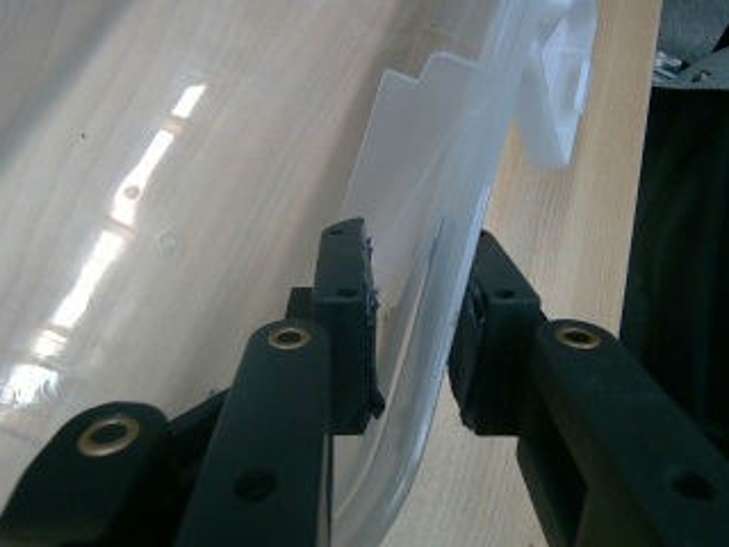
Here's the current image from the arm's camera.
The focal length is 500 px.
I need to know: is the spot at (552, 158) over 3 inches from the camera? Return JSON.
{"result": true}
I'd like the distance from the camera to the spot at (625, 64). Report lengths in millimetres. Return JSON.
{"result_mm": 244}
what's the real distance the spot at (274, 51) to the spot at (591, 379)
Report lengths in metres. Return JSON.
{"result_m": 0.19}
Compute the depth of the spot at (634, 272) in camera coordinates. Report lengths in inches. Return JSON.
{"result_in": 9}
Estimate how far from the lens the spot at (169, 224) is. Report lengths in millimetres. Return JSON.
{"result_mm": 173}
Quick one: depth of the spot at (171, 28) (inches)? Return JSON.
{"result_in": 8}
